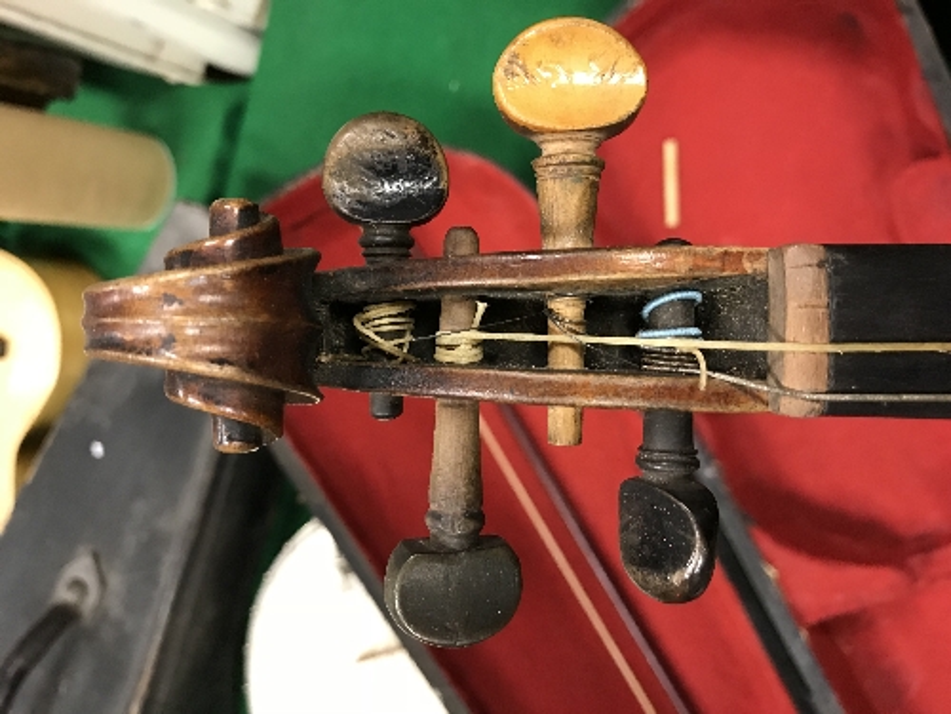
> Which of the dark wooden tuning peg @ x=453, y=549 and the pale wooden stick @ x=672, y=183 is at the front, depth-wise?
The dark wooden tuning peg
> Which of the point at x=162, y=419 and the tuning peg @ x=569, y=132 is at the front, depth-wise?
The tuning peg @ x=569, y=132
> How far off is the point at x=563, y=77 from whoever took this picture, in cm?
16.5 centimetres
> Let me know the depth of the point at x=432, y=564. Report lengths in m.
0.174 metres
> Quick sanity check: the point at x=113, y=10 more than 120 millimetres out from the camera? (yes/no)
Yes
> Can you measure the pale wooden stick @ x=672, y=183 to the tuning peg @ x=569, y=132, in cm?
11.3 centimetres
